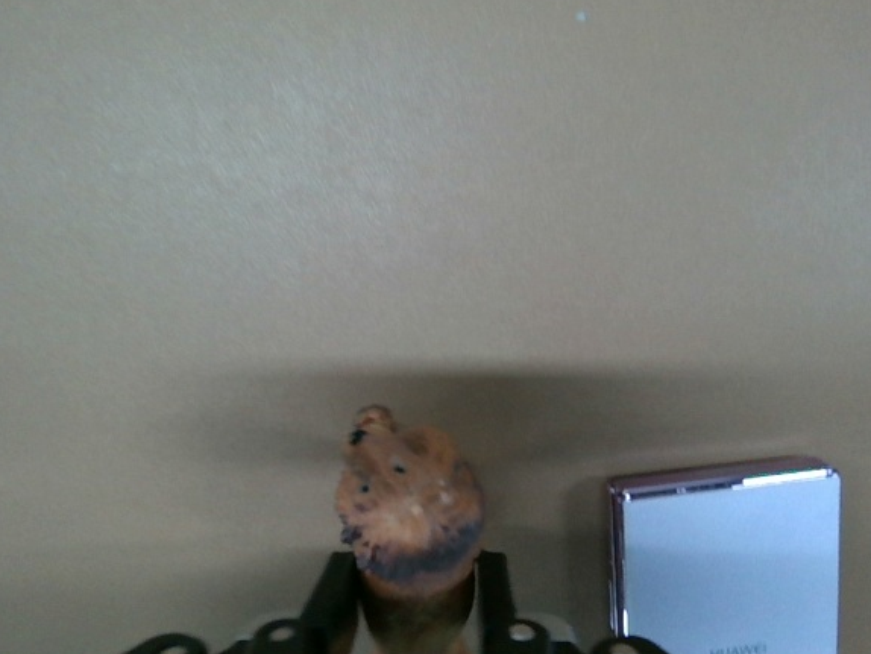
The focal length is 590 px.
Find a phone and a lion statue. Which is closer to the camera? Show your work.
Phone: at (729, 581), depth ≈ 18.9 cm
Lion statue: at (411, 504), depth ≈ 12.6 cm
Compare the depths: 12.6 < 18.9
Closer: lion statue
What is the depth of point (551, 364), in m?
0.19
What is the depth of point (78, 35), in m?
0.17
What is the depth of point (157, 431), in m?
0.18
